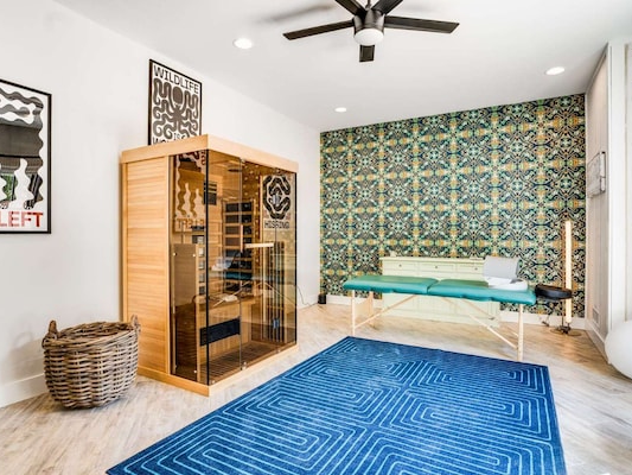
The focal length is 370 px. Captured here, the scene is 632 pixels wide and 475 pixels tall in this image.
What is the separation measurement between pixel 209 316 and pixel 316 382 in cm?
92

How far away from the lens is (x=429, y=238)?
203 inches

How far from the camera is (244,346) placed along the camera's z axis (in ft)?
9.88

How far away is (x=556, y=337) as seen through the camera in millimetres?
4000

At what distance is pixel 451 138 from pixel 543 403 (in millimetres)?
3553

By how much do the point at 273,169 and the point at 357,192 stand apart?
2.61m

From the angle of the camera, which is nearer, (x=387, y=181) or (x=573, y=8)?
(x=573, y=8)

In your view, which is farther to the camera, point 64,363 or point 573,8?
point 573,8

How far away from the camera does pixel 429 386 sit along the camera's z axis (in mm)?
2700

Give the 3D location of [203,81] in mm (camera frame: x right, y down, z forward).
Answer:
(-1157, -1600, 3810)

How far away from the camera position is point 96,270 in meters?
2.83

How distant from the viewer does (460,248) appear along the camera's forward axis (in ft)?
16.4

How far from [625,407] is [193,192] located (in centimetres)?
316

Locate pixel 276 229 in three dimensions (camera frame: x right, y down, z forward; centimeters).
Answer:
(-35, -7, 335)

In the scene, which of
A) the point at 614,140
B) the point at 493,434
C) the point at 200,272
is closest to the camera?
the point at 493,434

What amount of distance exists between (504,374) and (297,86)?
3411mm

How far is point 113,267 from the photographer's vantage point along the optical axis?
9.65ft

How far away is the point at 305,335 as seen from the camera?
4.05m

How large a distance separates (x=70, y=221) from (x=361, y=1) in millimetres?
2594

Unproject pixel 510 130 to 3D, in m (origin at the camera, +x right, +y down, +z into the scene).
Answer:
(2.44, -1.35, 4.74)

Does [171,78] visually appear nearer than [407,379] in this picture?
No

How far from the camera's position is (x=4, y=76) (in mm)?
2339

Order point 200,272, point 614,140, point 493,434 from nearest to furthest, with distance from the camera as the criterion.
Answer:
point 493,434, point 200,272, point 614,140
